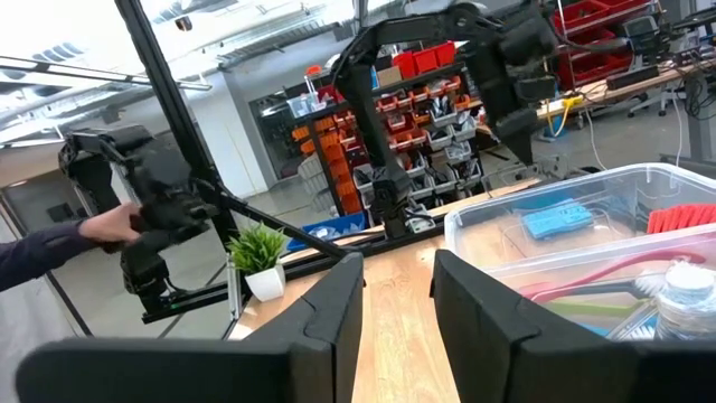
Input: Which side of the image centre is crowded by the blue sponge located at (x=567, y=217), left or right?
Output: Right
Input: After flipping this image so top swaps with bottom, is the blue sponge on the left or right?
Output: Right
